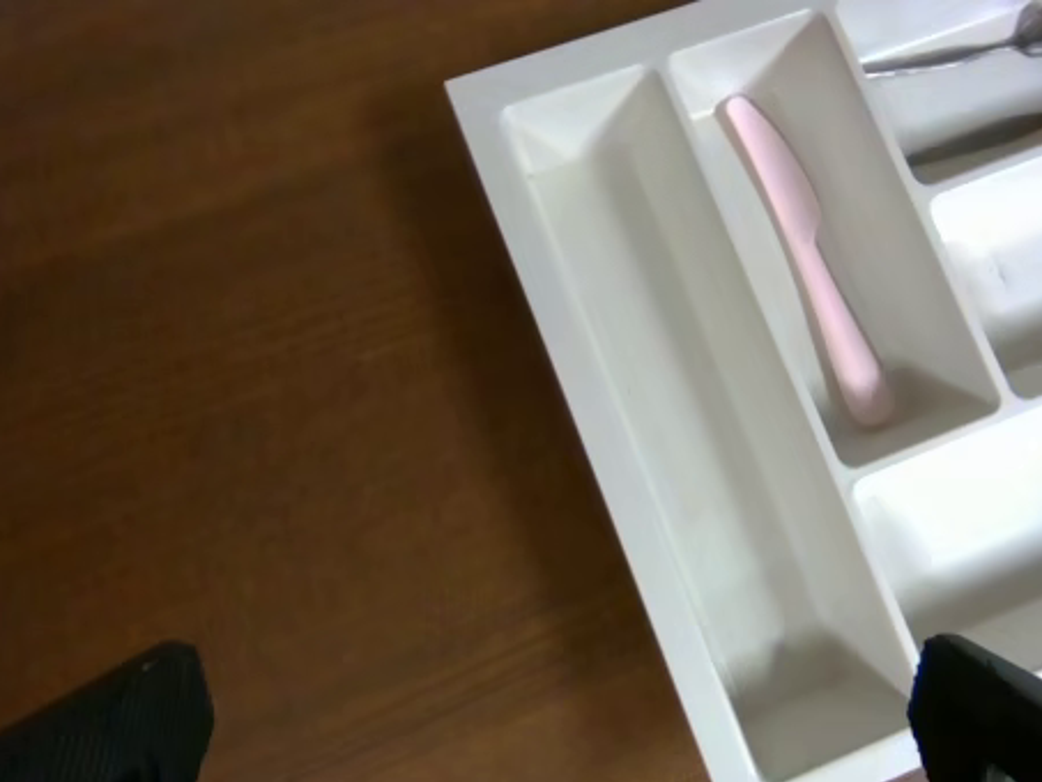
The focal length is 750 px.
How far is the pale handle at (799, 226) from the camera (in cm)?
37.2
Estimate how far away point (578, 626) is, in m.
0.338
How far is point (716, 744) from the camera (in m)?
0.289
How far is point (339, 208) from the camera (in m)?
0.362
